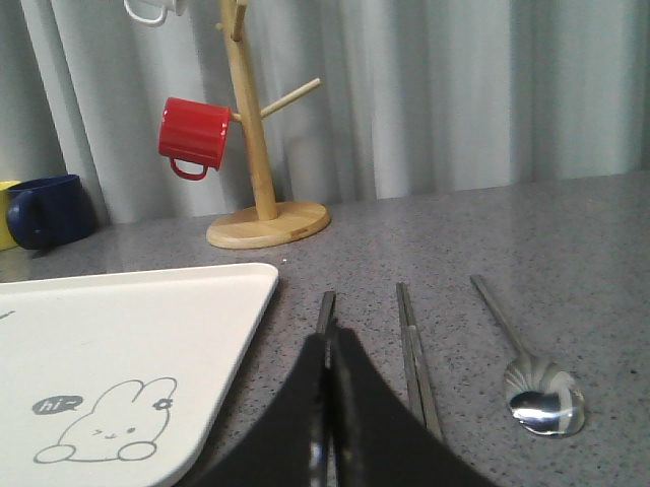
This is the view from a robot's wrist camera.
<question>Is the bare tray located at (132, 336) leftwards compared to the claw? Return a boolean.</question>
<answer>True</answer>
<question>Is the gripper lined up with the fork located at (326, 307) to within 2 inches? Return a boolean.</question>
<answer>False</answer>
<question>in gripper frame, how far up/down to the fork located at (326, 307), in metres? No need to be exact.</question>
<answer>For the arm to point straight at the fork located at (326, 307), its up/down shift in the gripper's frame is 0.12 metres down.</answer>
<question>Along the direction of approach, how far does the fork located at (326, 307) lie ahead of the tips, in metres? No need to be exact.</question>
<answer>0.25 metres or so.</answer>
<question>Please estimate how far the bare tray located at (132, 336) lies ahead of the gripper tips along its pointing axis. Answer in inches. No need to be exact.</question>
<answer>Close to 9 inches.</answer>
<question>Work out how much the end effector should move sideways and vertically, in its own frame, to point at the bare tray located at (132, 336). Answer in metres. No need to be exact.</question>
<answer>It's 0.15 metres to the left and 0.14 metres down.</answer>
